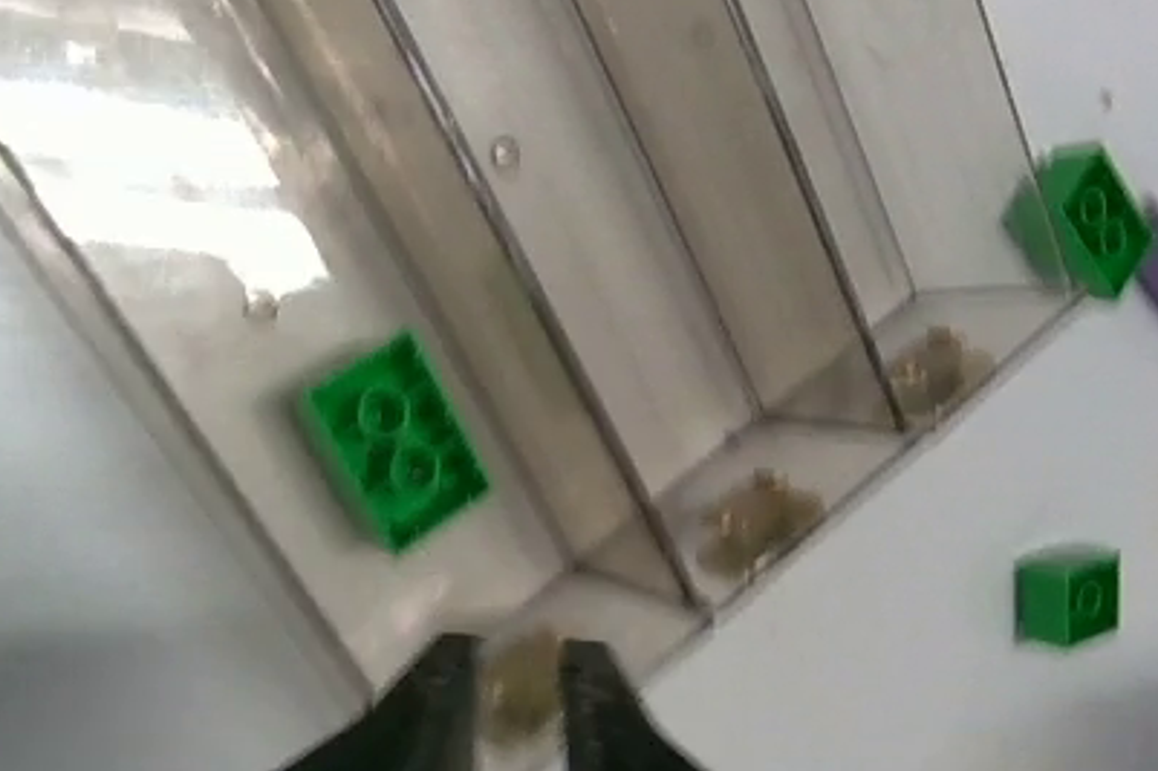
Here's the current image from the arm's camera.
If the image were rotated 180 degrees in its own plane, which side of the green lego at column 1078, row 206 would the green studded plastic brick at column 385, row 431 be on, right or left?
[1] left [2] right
2
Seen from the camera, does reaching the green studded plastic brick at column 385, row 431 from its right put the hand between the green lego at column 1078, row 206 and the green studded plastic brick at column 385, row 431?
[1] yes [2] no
1
